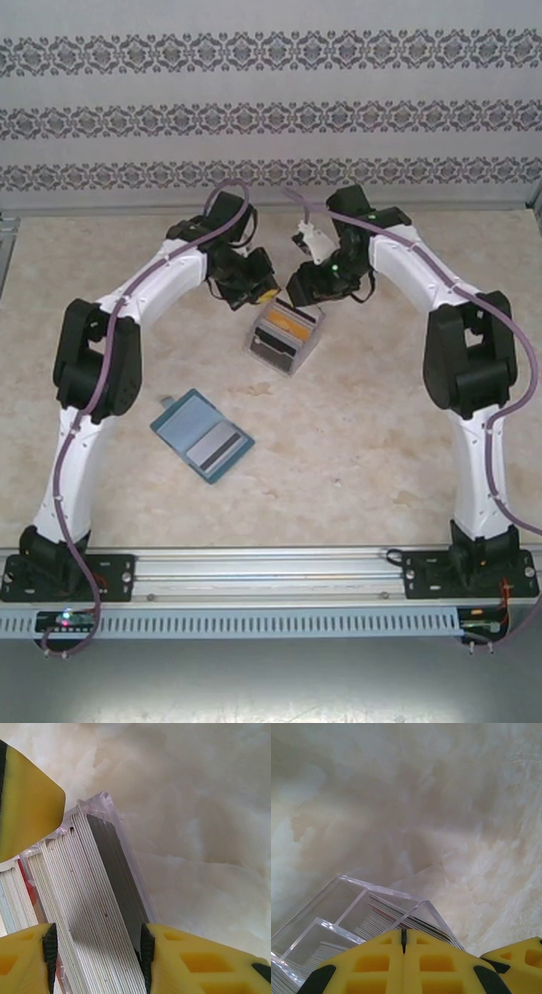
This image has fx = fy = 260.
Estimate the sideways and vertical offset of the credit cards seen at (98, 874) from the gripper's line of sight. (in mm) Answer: 0 mm left / 11 mm up
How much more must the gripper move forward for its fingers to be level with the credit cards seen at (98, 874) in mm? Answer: 23 mm
